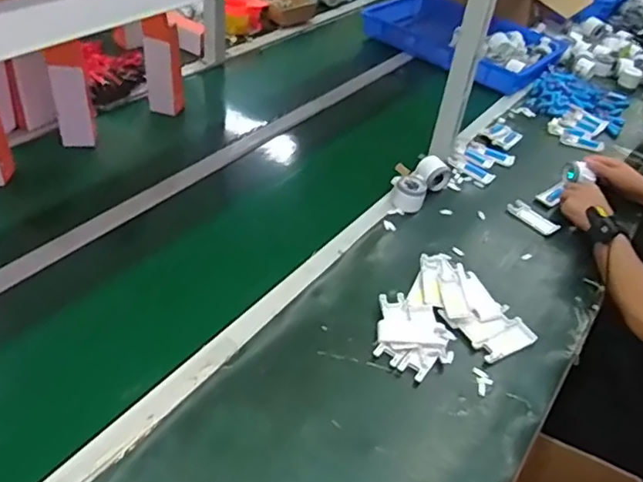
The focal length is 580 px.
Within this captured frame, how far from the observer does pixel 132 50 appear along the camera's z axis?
5.109 feet

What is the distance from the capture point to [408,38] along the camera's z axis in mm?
1782

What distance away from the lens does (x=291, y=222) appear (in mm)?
1071

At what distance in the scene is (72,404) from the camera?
0.76 m

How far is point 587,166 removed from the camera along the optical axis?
1.22 m

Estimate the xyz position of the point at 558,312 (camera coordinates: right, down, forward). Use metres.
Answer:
(0.392, 0.119, 0.956)

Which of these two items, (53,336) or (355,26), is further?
(355,26)

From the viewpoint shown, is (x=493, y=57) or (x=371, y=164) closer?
(x=371, y=164)

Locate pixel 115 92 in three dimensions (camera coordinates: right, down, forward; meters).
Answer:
(-0.472, -0.342, 1.333)

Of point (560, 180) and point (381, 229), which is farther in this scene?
point (560, 180)

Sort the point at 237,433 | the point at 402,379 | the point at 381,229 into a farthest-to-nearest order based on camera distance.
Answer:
the point at 381,229
the point at 402,379
the point at 237,433

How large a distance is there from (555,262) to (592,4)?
1.37 m

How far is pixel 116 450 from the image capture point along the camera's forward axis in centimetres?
70.8

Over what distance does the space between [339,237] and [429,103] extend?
556mm

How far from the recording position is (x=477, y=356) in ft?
2.90

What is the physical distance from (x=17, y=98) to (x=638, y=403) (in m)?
1.31

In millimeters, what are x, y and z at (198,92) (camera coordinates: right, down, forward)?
(-294, -357, 1390)

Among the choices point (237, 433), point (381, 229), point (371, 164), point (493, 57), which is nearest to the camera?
point (237, 433)

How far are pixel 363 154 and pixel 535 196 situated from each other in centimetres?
37.4

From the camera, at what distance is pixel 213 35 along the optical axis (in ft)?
4.93

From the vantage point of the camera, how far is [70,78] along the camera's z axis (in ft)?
3.67

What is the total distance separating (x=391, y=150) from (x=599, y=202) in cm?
43.8

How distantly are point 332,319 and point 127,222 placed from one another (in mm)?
414
